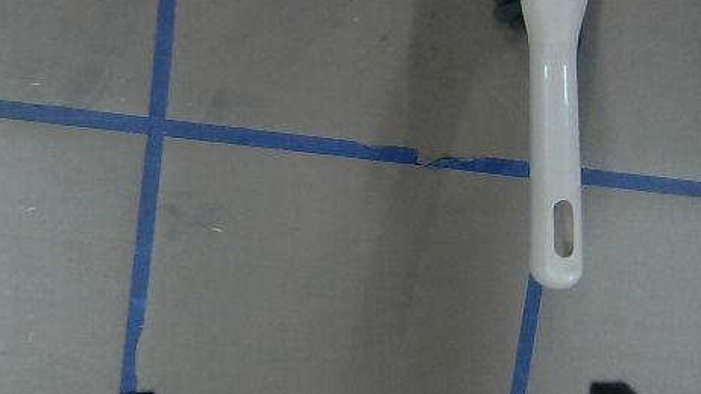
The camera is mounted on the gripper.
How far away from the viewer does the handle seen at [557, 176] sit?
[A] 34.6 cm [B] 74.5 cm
[A] 34.6 cm
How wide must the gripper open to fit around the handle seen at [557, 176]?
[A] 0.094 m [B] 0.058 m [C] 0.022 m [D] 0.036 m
[C] 0.022 m
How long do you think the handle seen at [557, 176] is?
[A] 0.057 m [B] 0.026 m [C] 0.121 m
[C] 0.121 m
